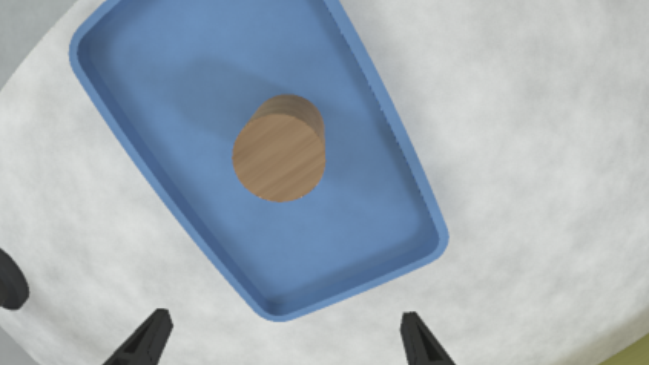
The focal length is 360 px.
offset from gripper axis to the tray at (210,75) ... 0.06 m left; 0.08 m up
gripper-frame in-plane end effector move to the cylinder at (281,149) ... 0.00 m left; 0.05 m up
Wrist-cam up/down from the gripper axis toward the spot at pixel (582,163) ... up
pre-approach end effector alignment for the spot at pixel (563,69) ... 0.20 m right; 0.10 m up
